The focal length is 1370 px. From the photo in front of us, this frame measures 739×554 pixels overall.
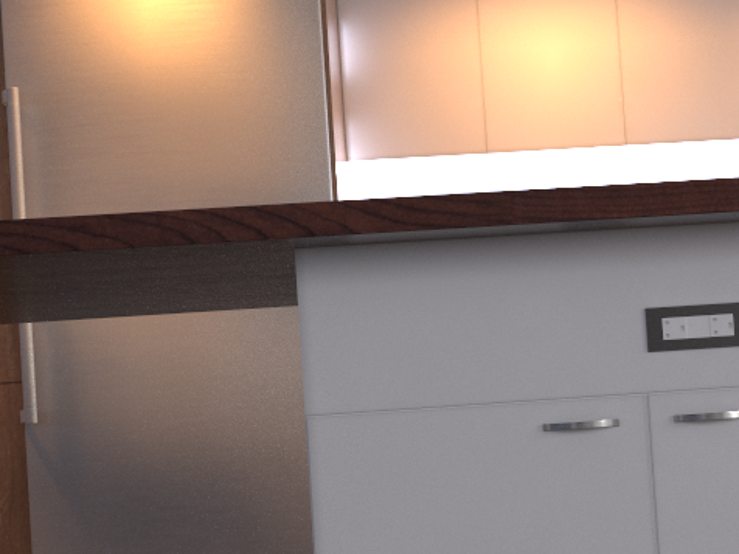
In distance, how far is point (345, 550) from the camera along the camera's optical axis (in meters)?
2.06

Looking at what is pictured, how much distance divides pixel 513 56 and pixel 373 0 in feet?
1.70

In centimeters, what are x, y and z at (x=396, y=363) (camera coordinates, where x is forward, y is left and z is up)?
(208, -4, -13)

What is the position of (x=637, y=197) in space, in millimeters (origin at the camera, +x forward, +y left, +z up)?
(1965, -385, 115)

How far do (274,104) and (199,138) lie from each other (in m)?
0.24

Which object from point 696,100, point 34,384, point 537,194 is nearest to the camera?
point 537,194

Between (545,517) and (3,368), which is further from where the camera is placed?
(3,368)

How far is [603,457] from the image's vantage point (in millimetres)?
2048

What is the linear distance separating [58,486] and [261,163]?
113cm

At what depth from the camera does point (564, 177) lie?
5.00 metres

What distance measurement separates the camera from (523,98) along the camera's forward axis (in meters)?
4.80

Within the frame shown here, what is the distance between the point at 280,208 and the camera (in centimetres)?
199

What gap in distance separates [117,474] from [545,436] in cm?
234

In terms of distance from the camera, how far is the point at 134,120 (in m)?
4.23

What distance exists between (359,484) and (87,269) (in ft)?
1.82

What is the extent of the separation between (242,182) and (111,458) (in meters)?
0.91

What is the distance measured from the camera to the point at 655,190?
1965mm

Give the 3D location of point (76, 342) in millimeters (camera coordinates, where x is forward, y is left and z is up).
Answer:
(4189, 860, -197)

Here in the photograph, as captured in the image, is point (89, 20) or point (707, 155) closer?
point (89, 20)

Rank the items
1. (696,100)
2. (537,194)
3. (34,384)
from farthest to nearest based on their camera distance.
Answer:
(696,100) > (34,384) > (537,194)

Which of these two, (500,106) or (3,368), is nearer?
(3,368)

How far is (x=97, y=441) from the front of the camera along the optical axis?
415 cm

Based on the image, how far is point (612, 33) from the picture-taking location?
15.8ft
